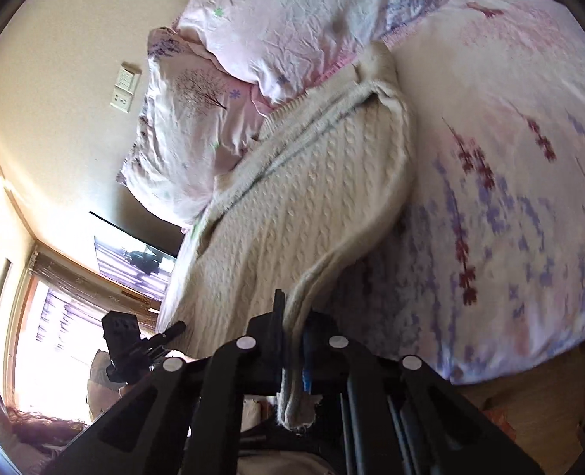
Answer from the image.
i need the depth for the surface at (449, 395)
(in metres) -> It's 0.05 m away.
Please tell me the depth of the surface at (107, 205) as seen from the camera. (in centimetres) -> It's about 94 cm away.
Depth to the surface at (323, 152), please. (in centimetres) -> Somewhere near 25 cm.
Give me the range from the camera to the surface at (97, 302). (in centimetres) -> 217 cm, roughly.
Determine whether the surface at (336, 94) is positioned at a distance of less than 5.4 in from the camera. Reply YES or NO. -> NO.
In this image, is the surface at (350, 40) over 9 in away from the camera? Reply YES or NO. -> YES.
